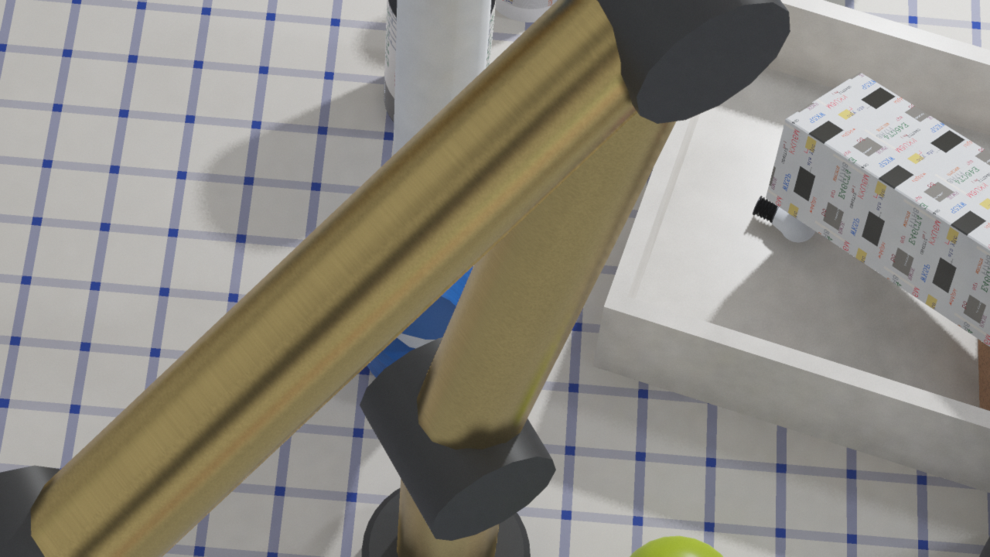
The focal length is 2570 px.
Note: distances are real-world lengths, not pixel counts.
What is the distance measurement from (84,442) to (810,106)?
47.8 cm

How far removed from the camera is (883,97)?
1.56 meters

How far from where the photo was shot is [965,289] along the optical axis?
1488 mm

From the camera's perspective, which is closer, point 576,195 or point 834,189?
point 576,195

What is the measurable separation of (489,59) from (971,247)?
332mm

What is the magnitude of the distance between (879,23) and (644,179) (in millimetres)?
521

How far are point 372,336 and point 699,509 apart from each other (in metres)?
0.51

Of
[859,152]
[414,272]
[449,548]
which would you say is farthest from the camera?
[859,152]

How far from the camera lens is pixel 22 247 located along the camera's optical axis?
1.59 meters

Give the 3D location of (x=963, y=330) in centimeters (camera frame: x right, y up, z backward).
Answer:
(29.1, -3.2, -159.5)

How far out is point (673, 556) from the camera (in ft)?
4.72

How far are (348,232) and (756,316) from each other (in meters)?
0.58

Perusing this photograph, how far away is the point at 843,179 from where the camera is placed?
151.8 centimetres

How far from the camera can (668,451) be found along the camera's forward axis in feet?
5.07

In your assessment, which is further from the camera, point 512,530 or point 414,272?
point 512,530

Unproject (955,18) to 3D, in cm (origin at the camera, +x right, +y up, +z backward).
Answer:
(30.8, 17.4, -171.7)

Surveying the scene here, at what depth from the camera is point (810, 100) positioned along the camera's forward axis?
1.67 meters

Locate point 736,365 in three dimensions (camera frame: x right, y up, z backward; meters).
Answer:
(0.142, -0.051, -1.514)

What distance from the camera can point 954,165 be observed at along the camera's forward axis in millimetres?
1515

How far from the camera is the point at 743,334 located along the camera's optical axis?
59.13 inches

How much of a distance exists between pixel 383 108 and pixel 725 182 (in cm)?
22.5

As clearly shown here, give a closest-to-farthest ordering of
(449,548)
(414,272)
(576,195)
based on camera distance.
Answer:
1. (414,272)
2. (576,195)
3. (449,548)

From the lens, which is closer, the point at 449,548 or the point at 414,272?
the point at 414,272
